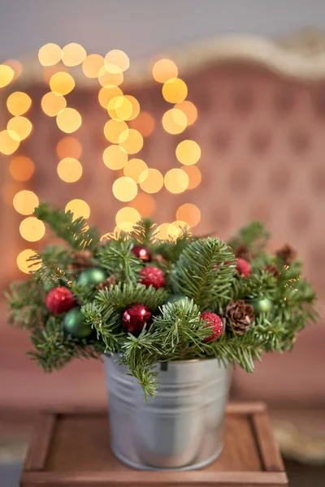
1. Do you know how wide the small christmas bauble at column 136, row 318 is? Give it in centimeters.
Something like 3.2 cm.
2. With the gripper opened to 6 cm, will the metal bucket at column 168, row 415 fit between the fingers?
no
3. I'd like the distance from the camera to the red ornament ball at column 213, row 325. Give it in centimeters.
77.3 cm.
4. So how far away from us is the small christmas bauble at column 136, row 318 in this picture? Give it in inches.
It's roughly 30.3 in from the lens.
